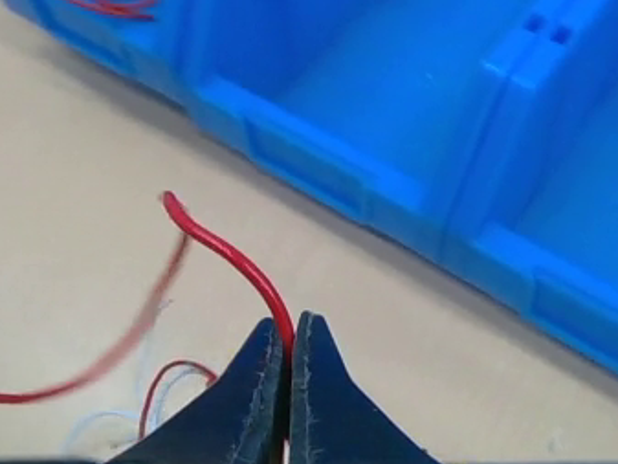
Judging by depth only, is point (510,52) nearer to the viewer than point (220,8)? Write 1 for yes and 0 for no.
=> 1
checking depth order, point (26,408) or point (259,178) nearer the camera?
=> Point (26,408)
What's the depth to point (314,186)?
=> About 0.347 m
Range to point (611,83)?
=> About 0.382 m
